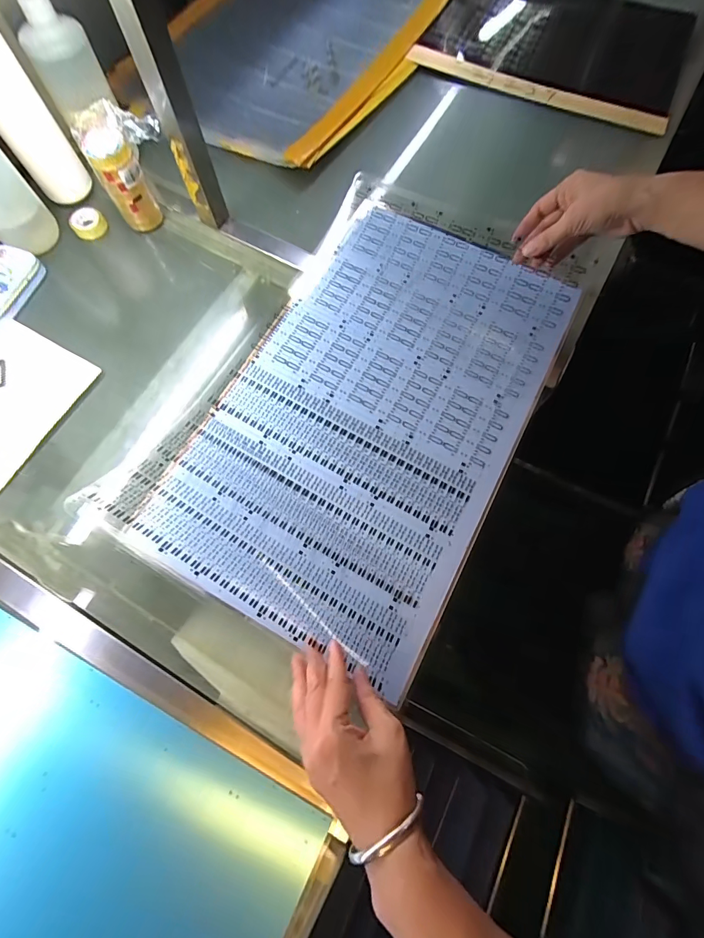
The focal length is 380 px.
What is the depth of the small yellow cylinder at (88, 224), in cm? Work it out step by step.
Endpoints: (68, 224), (108, 224)
Actual size ≈ 5.4 cm
Size in the image = 108 − 68 = 40 px
Depth = focal length × actual size ÷ size in the image = 380 × 5.4 ÷ 40 = 51.3 cm
